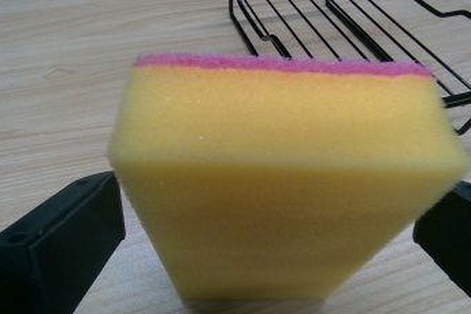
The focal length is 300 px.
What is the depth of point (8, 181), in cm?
17.3
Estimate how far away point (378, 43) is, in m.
0.272
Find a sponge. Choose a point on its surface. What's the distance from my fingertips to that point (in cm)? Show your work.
Where the fingertips would meet: at (263, 184), depth ≈ 11.4 cm
Sponge: at (284, 185), depth ≈ 6.0 cm
Ahead = object depth - fingertip depth = 6.0 - 11.4 = -5.4 cm
Right of the fingertips ≈ 0.0 cm
Down from the fingertips ≈ -0.3 cm
Distance = √(ahead² + right² + down²) = √((-5.4)² + 0.0² + (-0.3)²) = 5.4 cm
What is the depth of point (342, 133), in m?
0.058
